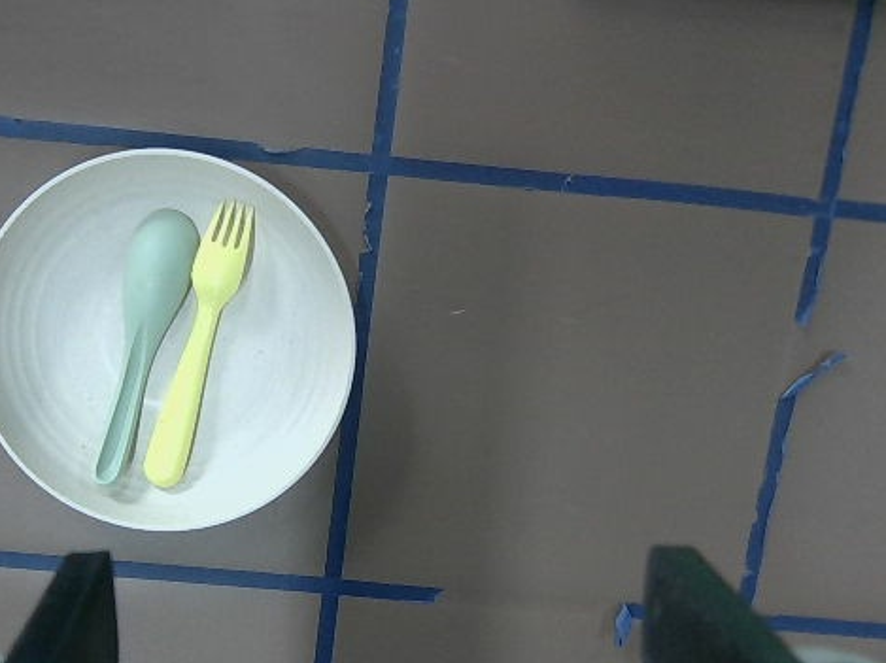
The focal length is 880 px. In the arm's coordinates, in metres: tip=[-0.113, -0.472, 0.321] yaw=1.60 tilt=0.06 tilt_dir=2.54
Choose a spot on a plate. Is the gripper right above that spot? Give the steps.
Plate: at (44, 323)
Spot straight below the gripper: (329, 341)
Offset right in the picture ≈ -0.149 m
Offset up in the picture ≈ 0.011 m
Picture right, in the arm's axes = (cos(yaw), sin(yaw)) = (cos(1.60), sin(1.60)) = (-0.029, 1.000)
Picture up, in the arm's axes = (-sin(yaw), cos(yaw)) = (-1.000, -0.029)
Move = offset right · picture right + offset up · picture up = -0.149 · (-0.029, 1.000) + 0.011 · (-1.000, -0.029) = (-0.007, -0.149) m
Goal = tip + move = (-0.113, -0.472) + (-0.007, -0.149) = (-0.120, -0.621) m
Length of the move = √((-0.007)² + (-0.149)²) = 0.149 m
Lined up (within 0.02 m)? 0.149 ≥ 0.02, so no
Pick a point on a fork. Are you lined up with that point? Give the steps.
Fork: at (220, 259)
Spot straight below the gripper: (329, 341)
Offset right in the picture ≈ -0.056 m
Offset up in the picture ≈ 0.044 m
Picture right, in the arm's axes = (cos(yaw), sin(yaw)) = (cos(1.60), sin(1.60)) = (-0.029, 1.000)
Picture up, in the arm's axes = (-sin(yaw), cos(yaw)) = (-1.000, -0.029)
Move = offset right · picture right + offset up · picture up = -0.056 · (-0.029, 1.000) + 0.044 · (-1.000, -0.029) = (-0.042, -0.057) m
Goal = tip + move = (-0.113, -0.472) + (-0.042, -0.057) = (-0.155, -0.529) m
Length of the move = √((-0.042)² + (-0.057)²) = 0.071 m
Lined up (within 0.02 m)? 0.071 ≥ 0.02, so no
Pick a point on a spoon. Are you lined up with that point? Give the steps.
Spoon: at (161, 250)
Spot straight below the gripper: (329, 341)
Offset right in the picture ≈ -0.085 m
Offset up in the picture ≈ 0.048 m
Picture right, in the arm's axes = (cos(yaw), sin(yaw)) = (cos(1.60), sin(1.60)) = (-0.029, 1.000)
Picture up, in the arm's axes = (-sin(yaw), cos(yaw)) = (-1.000, -0.029)
Move = offset right · picture right + offset up · picture up = -0.085 · (-0.029, 1.000) + 0.048 · (-1.000, -0.029) = (-0.046, -0.086) m
Goal = tip + move = (-0.113, -0.472) + (-0.046, -0.086) = (-0.159, -0.558) m
Length of the move = √((-0.046)² + (-0.086)²) = 0.098 m
Lined up (within 0.02 m)? 0.098 ≥ 0.02, so no
